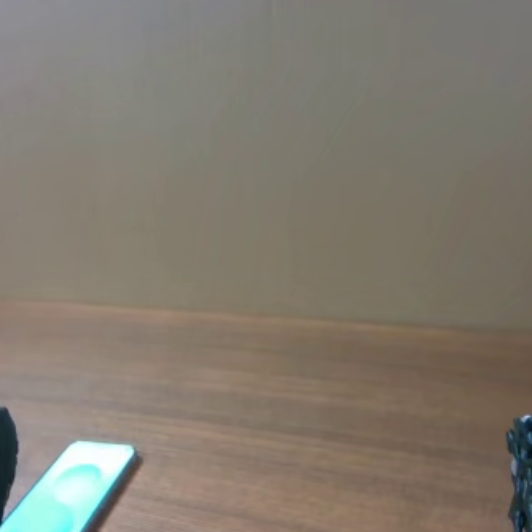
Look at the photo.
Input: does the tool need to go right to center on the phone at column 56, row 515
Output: no
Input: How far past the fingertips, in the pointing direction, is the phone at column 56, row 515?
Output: Close to 19.8 cm.
